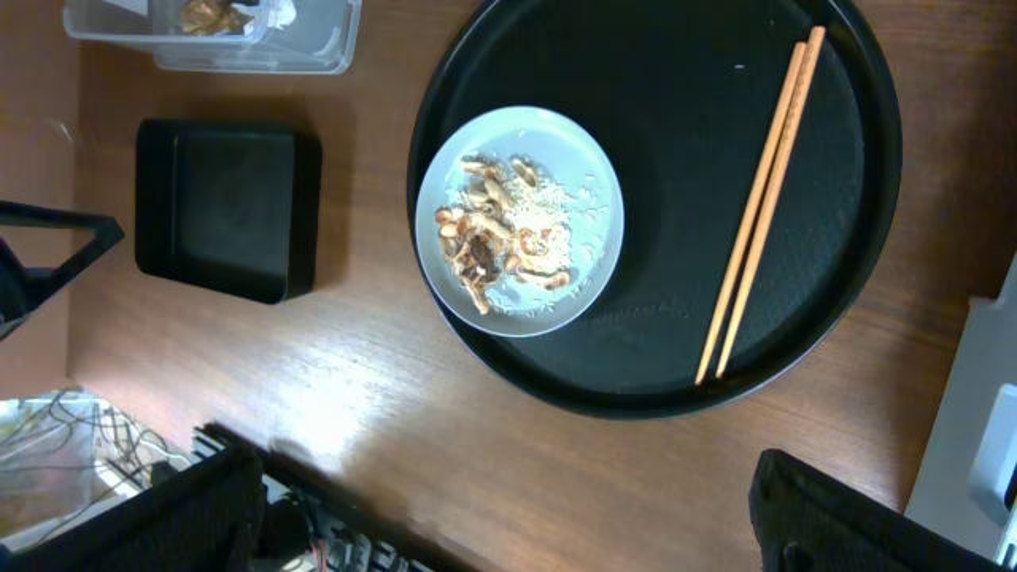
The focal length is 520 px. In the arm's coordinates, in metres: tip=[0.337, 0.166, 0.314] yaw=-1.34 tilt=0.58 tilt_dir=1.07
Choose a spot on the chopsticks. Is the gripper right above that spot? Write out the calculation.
Chopsticks: at (763, 207)
Going straight down, the gripper lands at: (695, 312)
Offset right in the image: about 0.044 m
Offset up in the image: about 0.076 m
Image right, in the arm's axes = (cos(yaw), sin(yaw)) = (cos(-1.34), sin(-1.34)) = (0.229, -0.973)
Image up, in the arm's axes = (-sin(yaw), cos(yaw)) = (0.973, 0.229)
Move = offset right * image right + offset up * image up = 0.044 * (0.229, -0.973) + 0.076 * (0.973, 0.229) = (0.084, -0.025) m
New position = tip + move = (0.337, 0.166) + (0.084, -0.025) = (0.421, 0.141) m
Length of the move = sqrt(0.084^2 + (-0.025)^2) = 0.088 m
Lined up (within 0.02 m)? 0.088 >= 0.02, so no
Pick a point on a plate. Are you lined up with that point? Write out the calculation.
Plate: at (580, 189)
Going straight down, the gripper lands at: (695, 312)
Offset right in the image: about -0.088 m
Offset up in the image: about 0.094 m
Image right, in the arm's axes = (cos(yaw), sin(yaw)) = (cos(-1.34), sin(-1.34)) = (0.229, -0.973)
Image up, in the arm's axes = (-sin(yaw), cos(yaw)) = (0.973, 0.229)
Move = offset right * image right + offset up * image up = -0.088 * (0.229, -0.973) + 0.094 * (0.973, 0.229) = (0.071, 0.107) m
New position = tip + move = (0.337, 0.166) + (0.071, 0.107) = (0.408, 0.273) m
Length of the move = sqrt(0.071^2 + 0.107^2) = 0.128 m
Lined up (within 0.02 m)? 0.128 >= 0.02, so no
